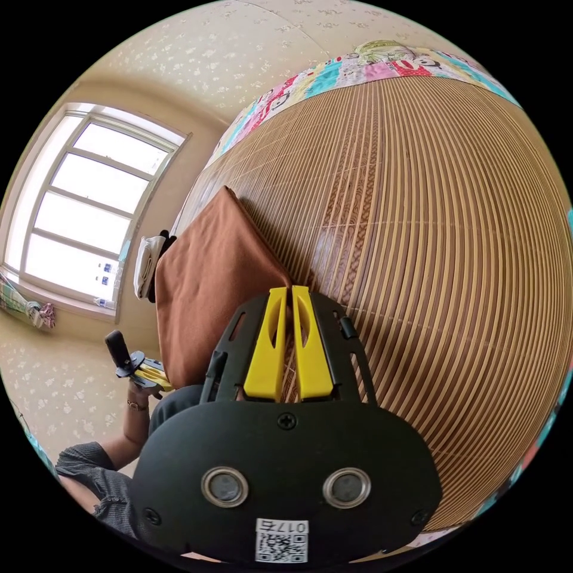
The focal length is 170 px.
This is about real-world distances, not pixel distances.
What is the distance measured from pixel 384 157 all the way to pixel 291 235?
0.170 m

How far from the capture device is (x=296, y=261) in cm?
21.6

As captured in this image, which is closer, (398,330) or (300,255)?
(398,330)

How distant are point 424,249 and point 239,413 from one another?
169mm

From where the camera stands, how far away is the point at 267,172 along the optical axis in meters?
0.314

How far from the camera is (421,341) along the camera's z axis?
0.328 feet

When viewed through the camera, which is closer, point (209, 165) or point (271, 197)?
point (271, 197)

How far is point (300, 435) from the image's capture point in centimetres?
4.0

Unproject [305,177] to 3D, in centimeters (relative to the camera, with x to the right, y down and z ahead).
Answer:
(3.6, -19.1, 23.9)

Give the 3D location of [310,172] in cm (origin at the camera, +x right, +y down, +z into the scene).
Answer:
(4.5, -20.1, 23.5)

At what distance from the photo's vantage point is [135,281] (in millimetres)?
654

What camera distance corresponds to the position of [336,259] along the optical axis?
17.4 centimetres

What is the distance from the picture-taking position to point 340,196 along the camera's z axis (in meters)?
0.187

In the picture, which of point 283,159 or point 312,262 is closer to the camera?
point 312,262

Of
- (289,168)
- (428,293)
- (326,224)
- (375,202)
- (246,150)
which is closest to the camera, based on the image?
(428,293)

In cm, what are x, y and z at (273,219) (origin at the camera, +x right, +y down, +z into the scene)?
(-1.6, -11.8, 25.9)

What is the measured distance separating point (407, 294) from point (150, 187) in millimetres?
1942

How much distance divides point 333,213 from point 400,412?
221 millimetres

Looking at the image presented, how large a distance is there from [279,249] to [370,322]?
16.2cm

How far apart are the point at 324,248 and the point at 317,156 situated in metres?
0.191

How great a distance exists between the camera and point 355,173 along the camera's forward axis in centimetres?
17.5

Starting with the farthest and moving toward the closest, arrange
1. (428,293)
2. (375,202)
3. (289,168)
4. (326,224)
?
(289,168) > (326,224) > (375,202) > (428,293)

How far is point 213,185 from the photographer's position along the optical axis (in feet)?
1.915
